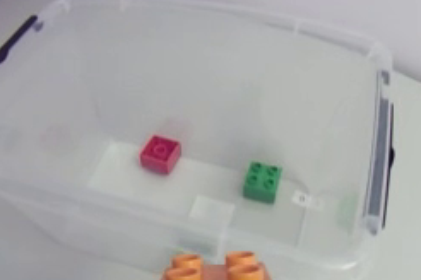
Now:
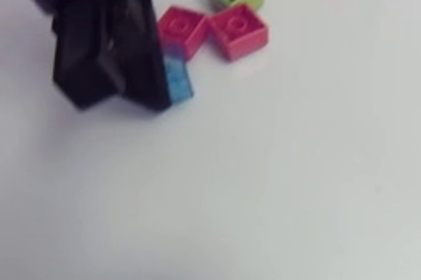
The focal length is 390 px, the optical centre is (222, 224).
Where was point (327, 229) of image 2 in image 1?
out of view
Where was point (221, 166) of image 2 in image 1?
out of view
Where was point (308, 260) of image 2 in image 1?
out of view
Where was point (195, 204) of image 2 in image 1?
out of view
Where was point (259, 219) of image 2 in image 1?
out of view
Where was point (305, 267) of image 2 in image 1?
out of view
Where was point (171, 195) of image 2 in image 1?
out of view
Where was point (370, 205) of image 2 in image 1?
out of view
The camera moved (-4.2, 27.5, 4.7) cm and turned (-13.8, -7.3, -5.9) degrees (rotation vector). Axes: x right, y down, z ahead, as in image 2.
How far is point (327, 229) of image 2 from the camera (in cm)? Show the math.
In image 1: out of view, so can't triangulate
Depth ≈ 22.8 cm
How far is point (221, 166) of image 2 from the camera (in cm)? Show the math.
In image 1: out of view, so can't triangulate
Depth ≈ 24.5 cm
